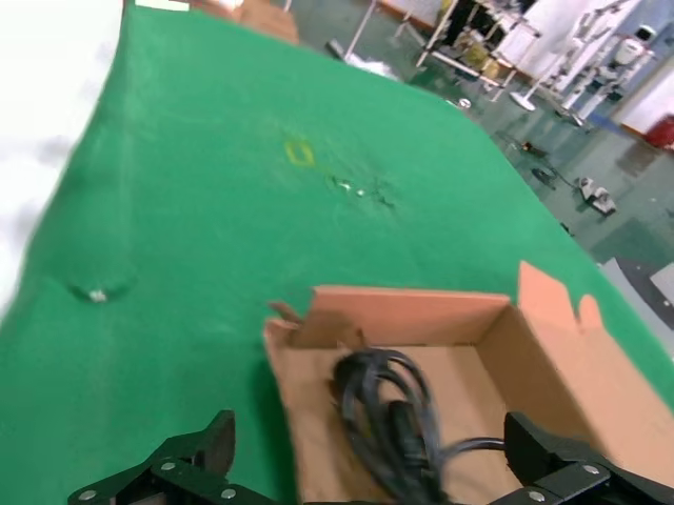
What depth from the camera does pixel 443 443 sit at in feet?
0.895

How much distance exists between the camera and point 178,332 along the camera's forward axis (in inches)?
9.59

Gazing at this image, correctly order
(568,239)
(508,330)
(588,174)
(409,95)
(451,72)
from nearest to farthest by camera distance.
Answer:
(508,330)
(568,239)
(409,95)
(588,174)
(451,72)

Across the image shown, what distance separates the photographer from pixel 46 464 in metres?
0.175

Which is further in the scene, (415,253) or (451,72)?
(451,72)

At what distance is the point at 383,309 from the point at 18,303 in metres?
0.204

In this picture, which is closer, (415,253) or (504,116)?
(415,253)

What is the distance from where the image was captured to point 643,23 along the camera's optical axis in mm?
4855

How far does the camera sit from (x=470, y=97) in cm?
427.7

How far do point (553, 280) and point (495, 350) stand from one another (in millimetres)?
135

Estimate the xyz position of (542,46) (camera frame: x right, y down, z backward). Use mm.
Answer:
(2516, -2574, -5045)

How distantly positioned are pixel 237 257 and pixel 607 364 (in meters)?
0.385

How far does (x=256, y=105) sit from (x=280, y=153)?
86mm

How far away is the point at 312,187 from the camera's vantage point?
40.8 cm

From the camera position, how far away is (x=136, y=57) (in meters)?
0.424

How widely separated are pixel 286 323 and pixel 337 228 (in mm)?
161

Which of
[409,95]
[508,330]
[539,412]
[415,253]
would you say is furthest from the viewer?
[409,95]

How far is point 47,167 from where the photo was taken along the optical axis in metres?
0.284

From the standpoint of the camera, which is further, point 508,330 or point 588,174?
point 588,174

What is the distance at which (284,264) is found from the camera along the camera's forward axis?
1.057 ft

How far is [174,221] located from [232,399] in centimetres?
13.9

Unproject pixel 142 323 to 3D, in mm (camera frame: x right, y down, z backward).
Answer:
(-114, 40, -237)

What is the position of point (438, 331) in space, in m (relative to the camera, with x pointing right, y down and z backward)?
(0.077, 0.060, -0.319)
